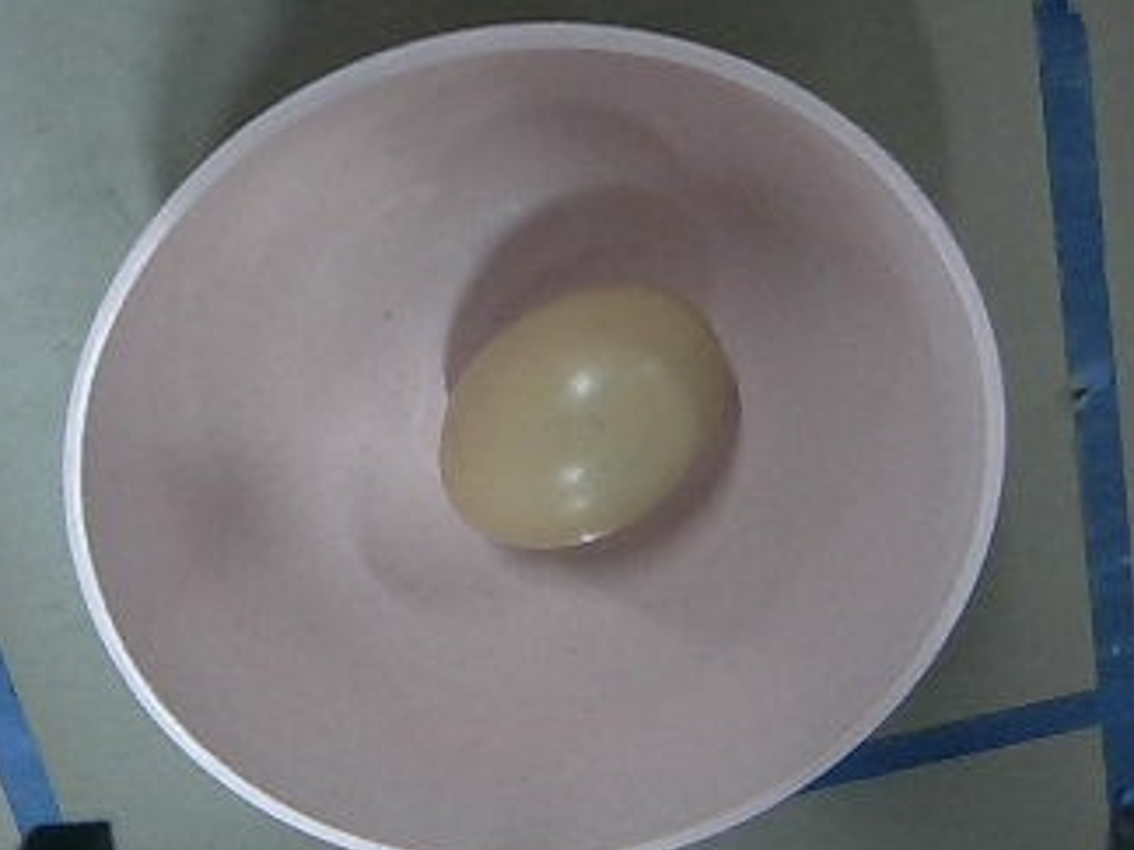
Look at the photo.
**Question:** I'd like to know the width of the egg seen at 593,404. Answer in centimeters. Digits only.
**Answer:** 5.6

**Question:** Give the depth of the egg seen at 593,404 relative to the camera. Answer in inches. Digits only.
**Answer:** 11.4

